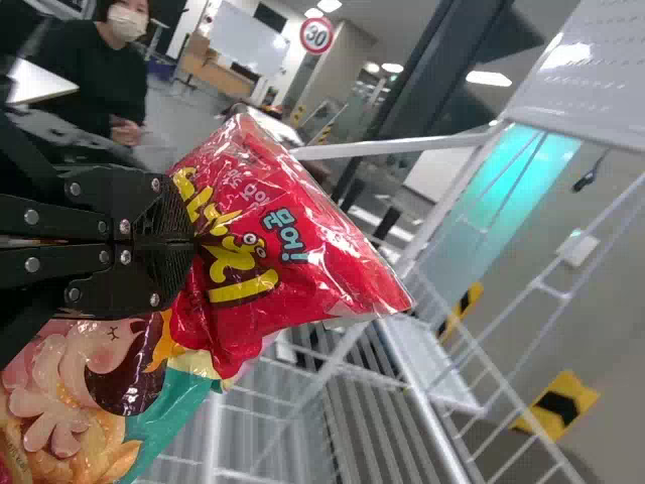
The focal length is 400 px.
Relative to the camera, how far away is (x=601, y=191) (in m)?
1.517

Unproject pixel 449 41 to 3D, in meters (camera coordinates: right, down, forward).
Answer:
(0.511, -0.824, 1.639)

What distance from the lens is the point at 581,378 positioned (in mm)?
1320

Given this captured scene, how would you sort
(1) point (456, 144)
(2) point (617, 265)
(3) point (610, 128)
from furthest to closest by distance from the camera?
(2) point (617, 265) → (1) point (456, 144) → (3) point (610, 128)

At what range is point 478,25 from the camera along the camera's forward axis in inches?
63.51

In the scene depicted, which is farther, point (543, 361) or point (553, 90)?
point (543, 361)

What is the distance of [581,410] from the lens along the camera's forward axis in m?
1.334

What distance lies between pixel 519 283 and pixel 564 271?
0.677ft

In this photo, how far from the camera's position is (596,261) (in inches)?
49.73

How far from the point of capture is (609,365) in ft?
4.132

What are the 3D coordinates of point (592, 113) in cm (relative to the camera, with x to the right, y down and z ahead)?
(28.2, -13.5, 41.9)

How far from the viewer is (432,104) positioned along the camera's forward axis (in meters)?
1.728

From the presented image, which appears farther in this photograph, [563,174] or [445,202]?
[563,174]

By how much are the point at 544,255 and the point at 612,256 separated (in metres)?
0.276

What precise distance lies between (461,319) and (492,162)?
2.950ft

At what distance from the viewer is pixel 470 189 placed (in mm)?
2283

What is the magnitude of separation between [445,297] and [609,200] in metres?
0.868

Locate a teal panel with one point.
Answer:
(514,192)
